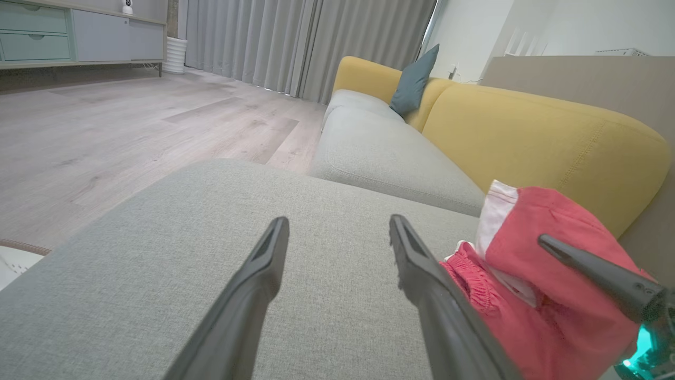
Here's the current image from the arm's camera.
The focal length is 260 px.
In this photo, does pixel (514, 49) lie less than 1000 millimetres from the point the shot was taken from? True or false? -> false
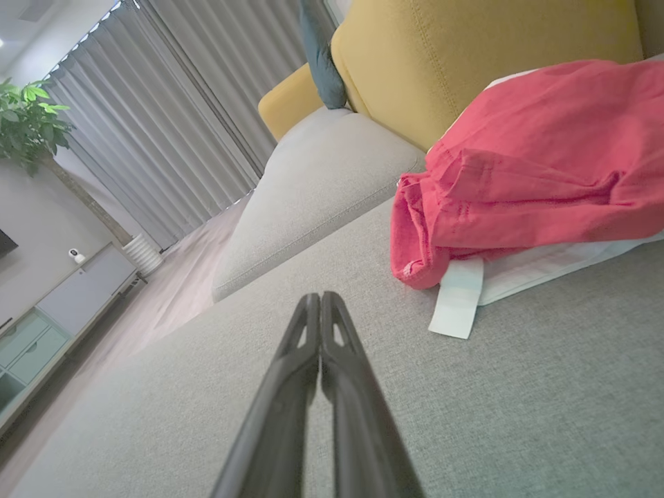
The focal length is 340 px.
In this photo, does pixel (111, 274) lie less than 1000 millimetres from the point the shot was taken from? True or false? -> false
